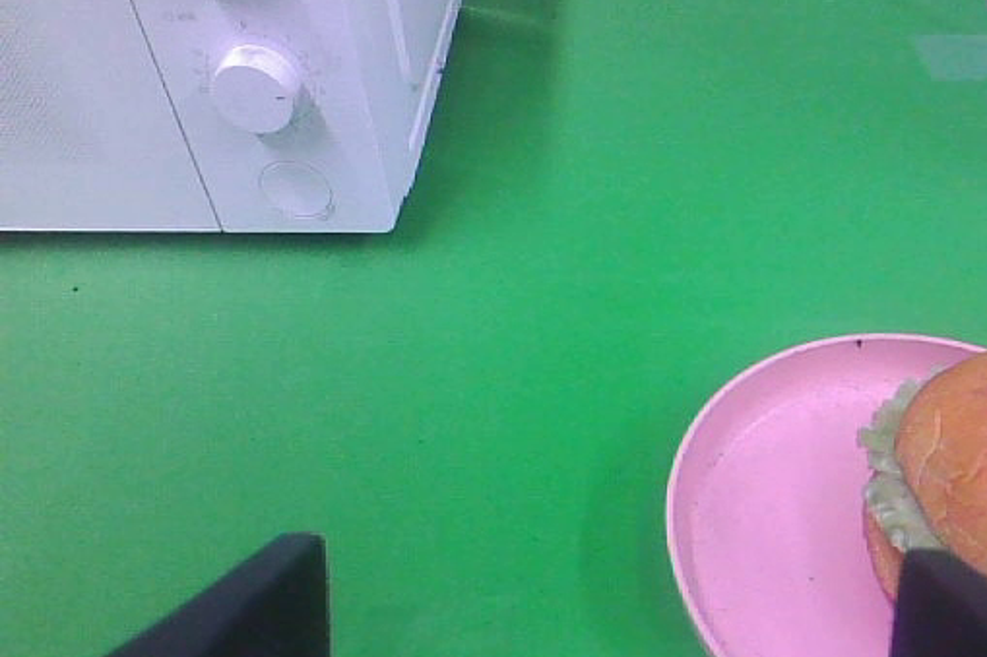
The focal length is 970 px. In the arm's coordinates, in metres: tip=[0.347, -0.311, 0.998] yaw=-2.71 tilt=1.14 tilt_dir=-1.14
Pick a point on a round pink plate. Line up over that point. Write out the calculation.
Round pink plate: pixel (776, 568)
Spot straight below the gripper: below the image
Offset right in the image ≈ 0.069 m
Offset up in the image ≈ 0.154 m
Image right, in the arm's axes = (cos(yaw), sin(yaw)) = (cos(-2.71), sin(-2.71)) = (-0.908, -0.418)
Image up, in the arm's axes = (-sin(yaw), cos(yaw)) = (0.418, -0.908)
Move = offset right × image right + offset up × image up = 0.069 × (-0.908, -0.418) + 0.154 × (0.418, -0.908) = (0.002, -0.169) m
Goal = tip + move = (0.347, -0.311) + (0.002, -0.169) = (0.349, -0.480) m
Distance to move = √(0.002² + (-0.169)²) = 0.169 m
Lined up to begin with (within 0.02 m)? 0.169 ≥ 0.02, so no
